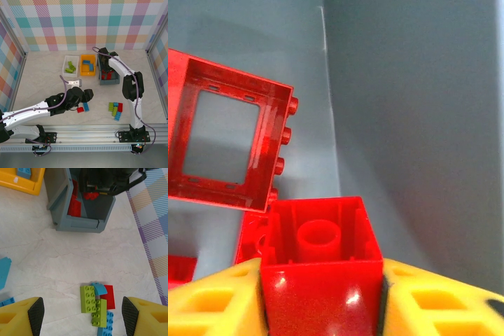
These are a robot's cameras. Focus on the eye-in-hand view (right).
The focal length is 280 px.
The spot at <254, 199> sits 0.147 meters from the camera.
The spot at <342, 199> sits 0.093 meters from the camera.
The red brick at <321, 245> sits 0.081 meters from the camera.
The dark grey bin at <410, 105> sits 0.110 meters from the camera.
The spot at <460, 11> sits 0.084 meters from the camera.
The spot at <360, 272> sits 0.073 meters from the camera.
